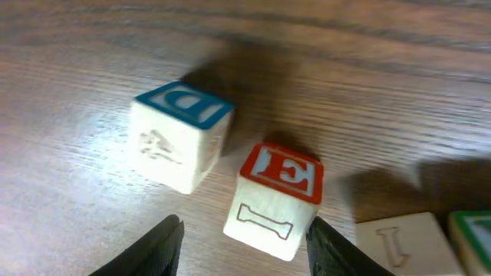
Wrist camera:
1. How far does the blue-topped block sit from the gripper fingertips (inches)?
1.7
